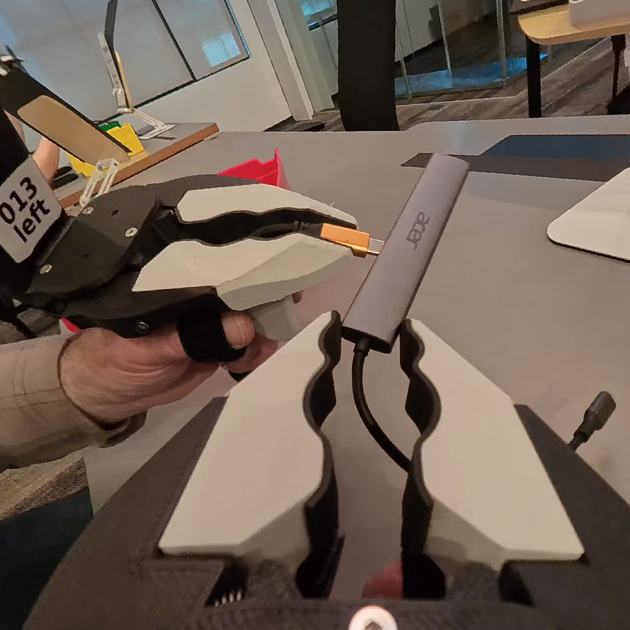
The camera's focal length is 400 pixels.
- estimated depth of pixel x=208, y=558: 0.061 meters
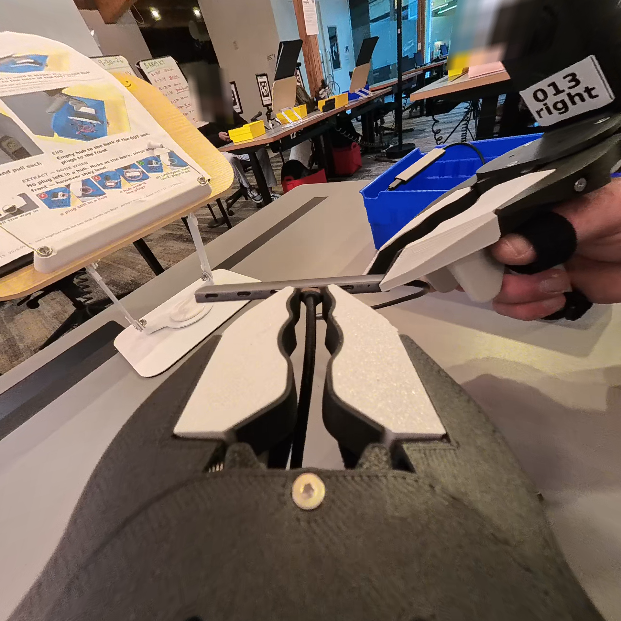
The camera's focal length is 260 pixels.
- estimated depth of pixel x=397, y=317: 0.319 meters
